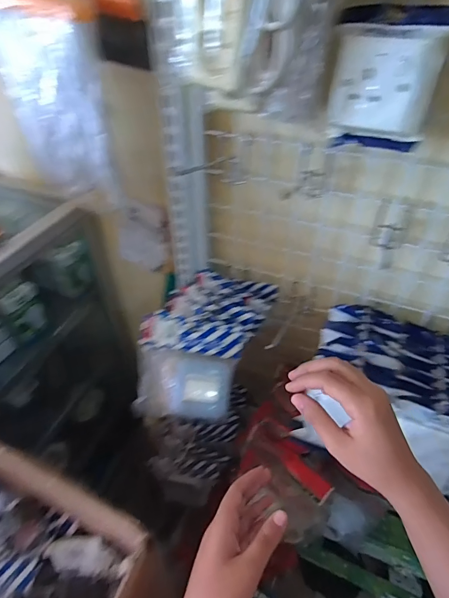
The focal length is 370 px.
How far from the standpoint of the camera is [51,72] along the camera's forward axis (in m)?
0.471

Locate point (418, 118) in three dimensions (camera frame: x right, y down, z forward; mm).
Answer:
(211, -196, 398)

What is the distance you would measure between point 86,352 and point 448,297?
95.2cm

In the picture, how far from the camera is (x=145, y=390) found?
518 millimetres

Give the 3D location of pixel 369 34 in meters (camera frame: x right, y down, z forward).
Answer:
(0.150, -0.274, 0.382)

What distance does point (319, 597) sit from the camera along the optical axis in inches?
41.14

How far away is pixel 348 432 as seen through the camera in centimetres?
30.2

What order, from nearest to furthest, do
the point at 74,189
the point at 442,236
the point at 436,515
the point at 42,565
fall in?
1. the point at 436,515
2. the point at 42,565
3. the point at 442,236
4. the point at 74,189

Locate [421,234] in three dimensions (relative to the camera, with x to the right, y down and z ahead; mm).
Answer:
(293, -95, 538)

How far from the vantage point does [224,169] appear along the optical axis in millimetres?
585

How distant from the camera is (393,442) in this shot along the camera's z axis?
0.942 ft

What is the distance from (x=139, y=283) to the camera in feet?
3.207

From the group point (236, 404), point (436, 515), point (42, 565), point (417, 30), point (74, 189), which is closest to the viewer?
point (436, 515)

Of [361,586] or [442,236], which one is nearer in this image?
[442,236]

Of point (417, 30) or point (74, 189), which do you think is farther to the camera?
point (74, 189)

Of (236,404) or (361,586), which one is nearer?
(236,404)

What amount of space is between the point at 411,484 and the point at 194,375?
31.8 cm

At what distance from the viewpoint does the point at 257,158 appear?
1.808ft

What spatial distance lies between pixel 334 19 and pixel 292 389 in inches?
14.60

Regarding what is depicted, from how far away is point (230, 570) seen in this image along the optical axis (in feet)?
0.924

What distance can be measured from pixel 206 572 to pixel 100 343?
0.921 metres

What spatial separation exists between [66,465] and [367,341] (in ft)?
3.077

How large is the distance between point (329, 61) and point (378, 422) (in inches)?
14.71
